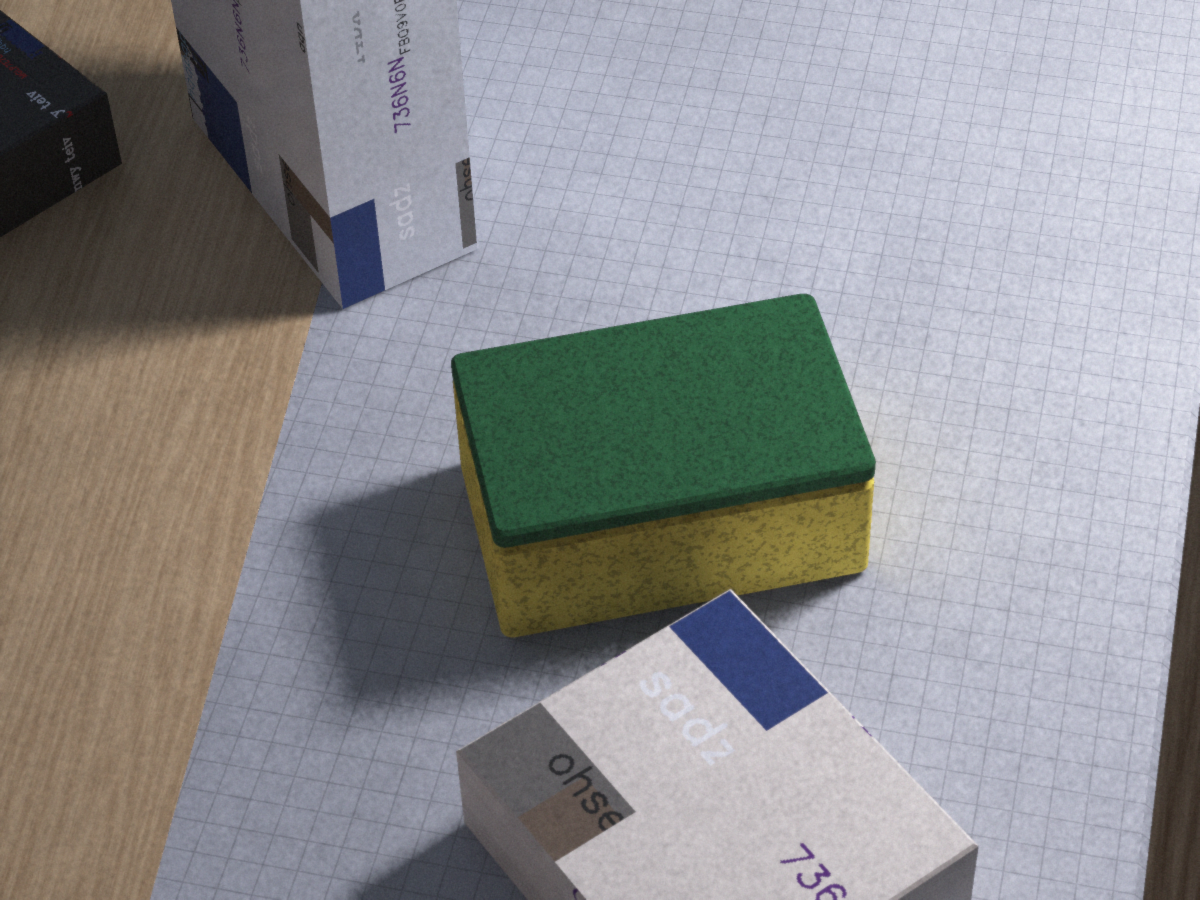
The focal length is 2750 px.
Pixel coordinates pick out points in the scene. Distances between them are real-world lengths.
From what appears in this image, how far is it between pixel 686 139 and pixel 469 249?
0.07m

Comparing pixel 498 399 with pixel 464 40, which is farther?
pixel 464 40

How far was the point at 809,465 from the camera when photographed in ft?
2.09

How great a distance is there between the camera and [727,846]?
582 millimetres

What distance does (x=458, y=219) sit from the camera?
0.73 m

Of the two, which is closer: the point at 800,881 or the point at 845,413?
the point at 800,881

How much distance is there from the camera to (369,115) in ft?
2.26

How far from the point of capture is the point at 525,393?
65.4 cm

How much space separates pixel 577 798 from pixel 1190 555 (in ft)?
4.36

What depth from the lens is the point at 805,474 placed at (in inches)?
24.99

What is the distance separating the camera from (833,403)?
64.9 cm

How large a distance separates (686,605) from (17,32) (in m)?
0.26

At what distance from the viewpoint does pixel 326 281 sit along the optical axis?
73.2 cm

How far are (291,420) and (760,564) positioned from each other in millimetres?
133

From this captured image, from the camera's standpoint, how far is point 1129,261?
0.73m

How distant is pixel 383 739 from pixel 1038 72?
11.36 inches

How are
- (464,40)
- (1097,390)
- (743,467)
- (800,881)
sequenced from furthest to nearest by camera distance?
(464,40) → (1097,390) → (743,467) → (800,881)

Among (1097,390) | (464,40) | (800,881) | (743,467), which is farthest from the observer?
(464,40)

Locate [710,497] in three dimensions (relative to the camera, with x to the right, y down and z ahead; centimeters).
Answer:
(2.5, 1.1, 63.2)

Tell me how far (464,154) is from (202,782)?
184 mm

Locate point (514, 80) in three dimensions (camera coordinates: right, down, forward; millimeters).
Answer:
(-25, -106, 789)

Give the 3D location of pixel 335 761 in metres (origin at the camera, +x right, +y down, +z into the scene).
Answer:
(-0.061, 0.072, 0.635)
